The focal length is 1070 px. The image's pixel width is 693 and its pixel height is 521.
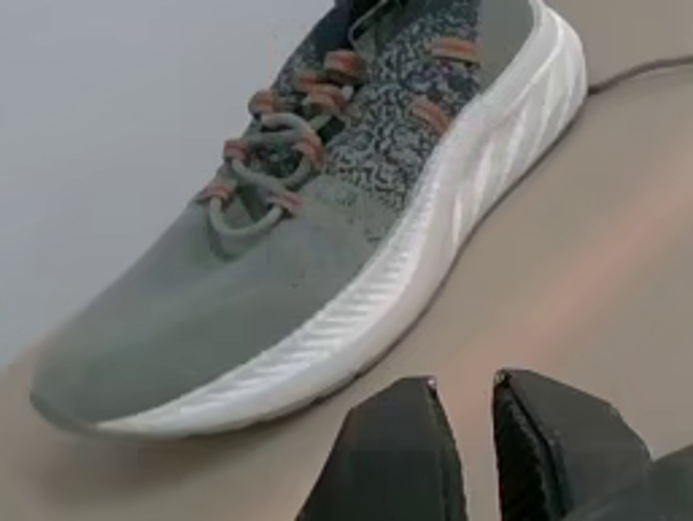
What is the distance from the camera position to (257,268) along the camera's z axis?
0.35 metres

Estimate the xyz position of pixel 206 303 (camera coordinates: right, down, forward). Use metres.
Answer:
(-0.046, 0.015, 0.348)

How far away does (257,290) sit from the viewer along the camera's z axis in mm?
345

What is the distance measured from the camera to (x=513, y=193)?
414 mm

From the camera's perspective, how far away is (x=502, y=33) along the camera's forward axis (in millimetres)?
410

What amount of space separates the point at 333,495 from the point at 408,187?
0.30 metres

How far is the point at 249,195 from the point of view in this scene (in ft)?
1.26

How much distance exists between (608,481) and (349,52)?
32.9cm

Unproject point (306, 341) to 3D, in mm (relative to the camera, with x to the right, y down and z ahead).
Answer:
(-13, 26, 336)

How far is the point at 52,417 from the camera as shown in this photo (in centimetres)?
33.8

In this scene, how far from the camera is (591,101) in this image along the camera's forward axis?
455 mm

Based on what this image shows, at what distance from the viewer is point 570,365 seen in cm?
30.8

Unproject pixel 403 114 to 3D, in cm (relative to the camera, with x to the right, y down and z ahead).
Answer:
(2.0, -5.1, 37.8)

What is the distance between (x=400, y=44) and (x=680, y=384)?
0.17 metres

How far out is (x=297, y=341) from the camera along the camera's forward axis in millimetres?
336
